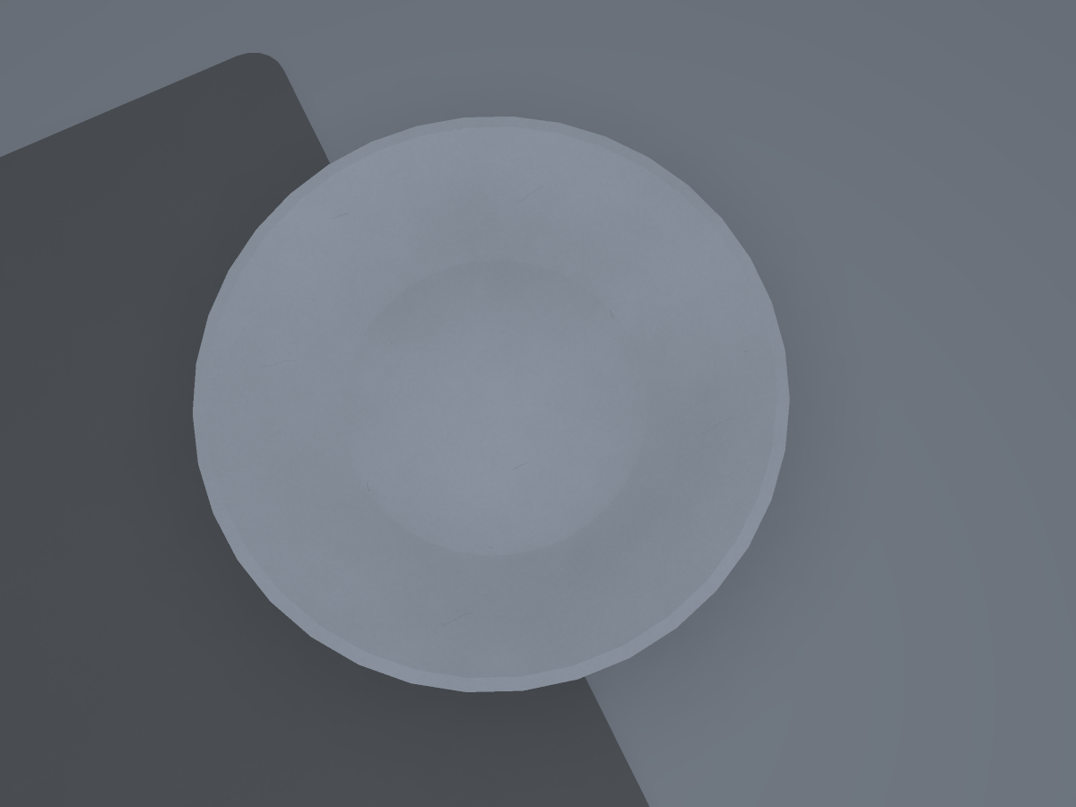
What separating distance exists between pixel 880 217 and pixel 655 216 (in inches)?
2.67

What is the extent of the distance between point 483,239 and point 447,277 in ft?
0.045

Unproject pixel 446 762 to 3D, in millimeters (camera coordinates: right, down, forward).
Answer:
(-22, 85, 219)

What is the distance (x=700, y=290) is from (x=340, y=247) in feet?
0.303

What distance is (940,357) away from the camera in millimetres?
243

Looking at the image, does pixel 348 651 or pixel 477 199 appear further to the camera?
pixel 477 199

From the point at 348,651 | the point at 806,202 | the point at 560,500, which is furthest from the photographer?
the point at 806,202

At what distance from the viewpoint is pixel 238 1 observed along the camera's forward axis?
271mm

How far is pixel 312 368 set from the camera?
234mm

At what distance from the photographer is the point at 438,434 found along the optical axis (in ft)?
0.769

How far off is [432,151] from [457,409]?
66 mm

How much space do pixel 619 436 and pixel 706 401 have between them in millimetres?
24

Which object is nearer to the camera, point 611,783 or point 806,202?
point 611,783

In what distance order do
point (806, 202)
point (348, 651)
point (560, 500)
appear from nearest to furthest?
point (348, 651) < point (560, 500) < point (806, 202)

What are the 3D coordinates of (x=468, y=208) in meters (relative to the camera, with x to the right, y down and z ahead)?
(-0.018, -0.051, 0.242)

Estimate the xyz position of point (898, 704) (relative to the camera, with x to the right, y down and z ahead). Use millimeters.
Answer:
(87, 73, 222)

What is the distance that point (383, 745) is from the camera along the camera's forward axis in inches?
8.65

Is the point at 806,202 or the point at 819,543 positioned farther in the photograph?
the point at 806,202

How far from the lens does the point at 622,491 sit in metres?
0.230

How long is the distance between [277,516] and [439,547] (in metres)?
0.040

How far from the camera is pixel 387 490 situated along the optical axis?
231 mm

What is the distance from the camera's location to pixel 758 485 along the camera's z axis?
0.212 metres

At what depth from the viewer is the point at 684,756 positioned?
219 millimetres
